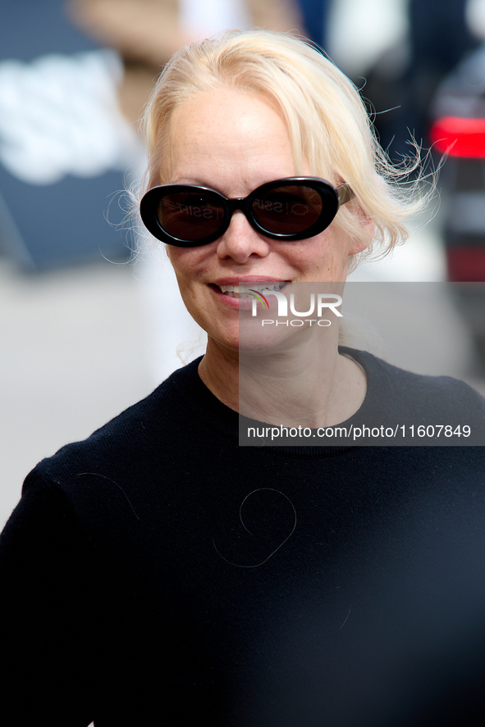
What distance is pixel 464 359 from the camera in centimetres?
895

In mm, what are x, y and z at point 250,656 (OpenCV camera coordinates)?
(12, 429, 2289)

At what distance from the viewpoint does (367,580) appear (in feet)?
7.94

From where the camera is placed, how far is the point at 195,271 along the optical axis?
2355mm

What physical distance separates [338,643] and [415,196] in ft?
3.03

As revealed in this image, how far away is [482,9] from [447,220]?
890 cm

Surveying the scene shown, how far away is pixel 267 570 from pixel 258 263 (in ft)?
1.51

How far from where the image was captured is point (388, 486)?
255cm

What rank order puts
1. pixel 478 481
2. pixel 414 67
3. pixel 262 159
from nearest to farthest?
pixel 262 159, pixel 478 481, pixel 414 67

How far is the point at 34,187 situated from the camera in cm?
1365

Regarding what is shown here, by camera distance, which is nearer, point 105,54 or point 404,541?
point 404,541

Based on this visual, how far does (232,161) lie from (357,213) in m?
0.34

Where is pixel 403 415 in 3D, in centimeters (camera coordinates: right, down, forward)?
(28, 9, 273)

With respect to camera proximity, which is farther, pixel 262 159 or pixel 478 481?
pixel 478 481

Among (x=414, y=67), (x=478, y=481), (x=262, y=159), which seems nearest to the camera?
(x=262, y=159)

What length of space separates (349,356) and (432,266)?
863 cm

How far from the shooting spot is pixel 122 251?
14562 mm

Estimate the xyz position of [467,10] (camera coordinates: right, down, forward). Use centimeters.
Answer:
(197, -310, 1372)

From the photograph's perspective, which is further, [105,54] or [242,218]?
[105,54]

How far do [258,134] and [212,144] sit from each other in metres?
0.08

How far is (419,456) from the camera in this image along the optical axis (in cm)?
264

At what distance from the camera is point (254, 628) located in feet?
7.55

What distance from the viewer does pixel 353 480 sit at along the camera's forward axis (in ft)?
8.23
